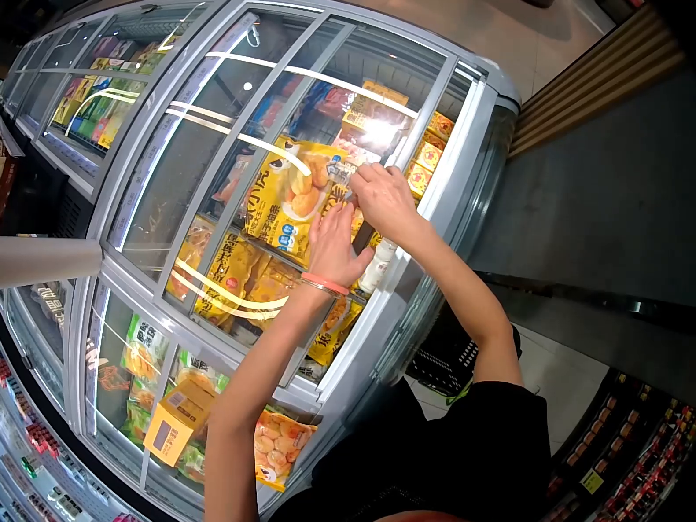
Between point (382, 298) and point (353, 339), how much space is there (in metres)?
0.09

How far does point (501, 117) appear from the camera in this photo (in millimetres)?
603

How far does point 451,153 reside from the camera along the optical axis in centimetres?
45.3

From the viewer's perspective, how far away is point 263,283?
33.99 inches

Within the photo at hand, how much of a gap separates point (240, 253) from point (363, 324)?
0.47 meters

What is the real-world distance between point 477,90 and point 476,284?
0.42 m

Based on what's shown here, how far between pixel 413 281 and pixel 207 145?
2.210ft

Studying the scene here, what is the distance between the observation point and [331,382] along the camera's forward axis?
46.9cm

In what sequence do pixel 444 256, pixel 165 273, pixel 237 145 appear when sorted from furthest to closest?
pixel 237 145
pixel 165 273
pixel 444 256

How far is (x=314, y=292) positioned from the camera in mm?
346

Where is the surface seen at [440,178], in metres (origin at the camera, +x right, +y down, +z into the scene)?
(0.167, -0.147, 0.453)

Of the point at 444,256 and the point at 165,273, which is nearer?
the point at 444,256

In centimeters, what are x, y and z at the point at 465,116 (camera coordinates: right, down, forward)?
(24.1, -28.8, 45.2)

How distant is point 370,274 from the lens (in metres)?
0.76

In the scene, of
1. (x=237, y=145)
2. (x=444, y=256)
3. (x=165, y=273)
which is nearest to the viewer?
(x=444, y=256)

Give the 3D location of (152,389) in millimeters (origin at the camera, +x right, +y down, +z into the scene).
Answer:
(-639, 435, 650)

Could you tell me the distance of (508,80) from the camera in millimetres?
456

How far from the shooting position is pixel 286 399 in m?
0.45

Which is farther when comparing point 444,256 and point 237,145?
point 237,145

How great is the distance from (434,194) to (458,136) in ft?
0.45

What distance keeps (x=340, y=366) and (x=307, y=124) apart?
79.0 centimetres

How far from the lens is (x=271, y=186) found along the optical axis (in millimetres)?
702
